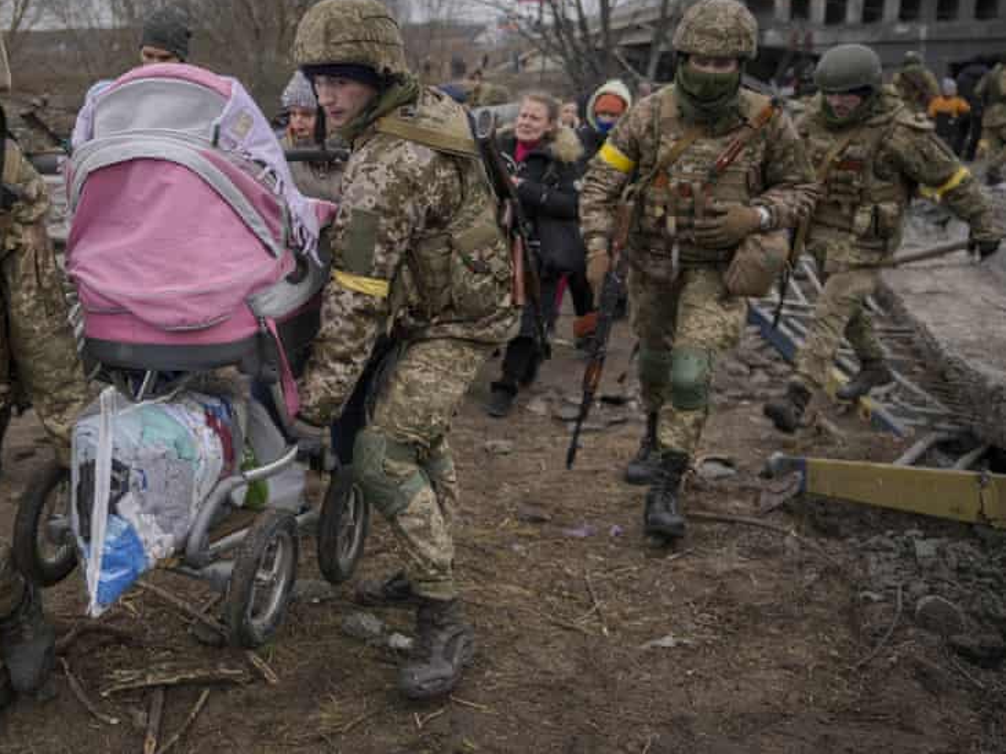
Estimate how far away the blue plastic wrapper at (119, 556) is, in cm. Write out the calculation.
Edges: (119, 515), (102, 611)
Real size ≈ 26.3 cm
Size in pixels = √((119 - 102)² + (611 - 515)²) = 97 px
Focal length ≈ 1100 px
Depth = focal length · real size / size in pixels = 1100 · 26.3 / 97 = 298.2 cm
